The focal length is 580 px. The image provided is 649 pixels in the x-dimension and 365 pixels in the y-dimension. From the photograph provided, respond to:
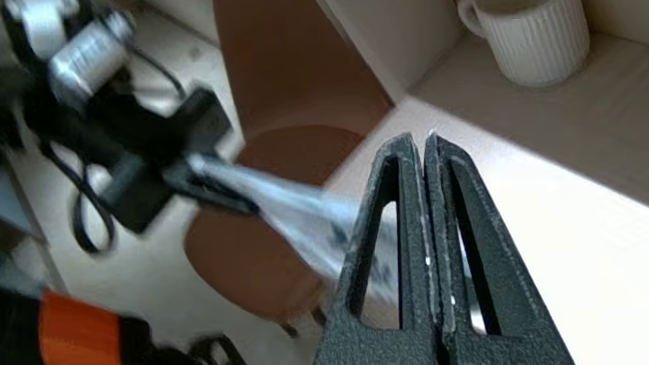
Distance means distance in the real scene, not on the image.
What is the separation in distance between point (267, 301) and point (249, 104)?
0.432m

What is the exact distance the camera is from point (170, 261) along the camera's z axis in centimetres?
196.8

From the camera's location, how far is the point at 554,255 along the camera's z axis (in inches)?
17.71

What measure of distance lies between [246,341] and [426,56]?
1167mm

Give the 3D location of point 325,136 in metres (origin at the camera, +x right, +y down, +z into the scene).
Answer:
(0.005, -0.091, 1.165)

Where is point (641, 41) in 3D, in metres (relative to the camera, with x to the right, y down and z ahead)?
(0.299, -0.134, 0.527)

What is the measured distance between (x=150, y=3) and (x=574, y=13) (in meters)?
2.519

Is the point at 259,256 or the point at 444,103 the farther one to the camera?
the point at 259,256

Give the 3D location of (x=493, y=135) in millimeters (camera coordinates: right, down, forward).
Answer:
(161, -46, 548)

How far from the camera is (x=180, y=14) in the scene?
7.920ft

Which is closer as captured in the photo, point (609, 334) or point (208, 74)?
point (609, 334)

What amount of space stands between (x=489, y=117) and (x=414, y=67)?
11.0 cm

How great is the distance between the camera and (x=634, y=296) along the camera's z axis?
402mm

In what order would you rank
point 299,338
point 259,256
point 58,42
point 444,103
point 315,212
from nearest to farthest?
point 315,212 < point 58,42 < point 444,103 < point 259,256 < point 299,338

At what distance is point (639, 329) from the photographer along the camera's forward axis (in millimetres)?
388

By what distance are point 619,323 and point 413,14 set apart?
14.09 inches

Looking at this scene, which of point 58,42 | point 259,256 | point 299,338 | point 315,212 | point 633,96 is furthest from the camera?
point 299,338

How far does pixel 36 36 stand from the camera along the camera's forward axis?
390 millimetres

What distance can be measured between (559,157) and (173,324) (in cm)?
151.8

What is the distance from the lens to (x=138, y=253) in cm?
208.2

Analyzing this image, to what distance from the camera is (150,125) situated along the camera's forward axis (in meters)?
0.405

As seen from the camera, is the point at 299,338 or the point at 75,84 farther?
the point at 299,338

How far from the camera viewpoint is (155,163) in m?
0.400
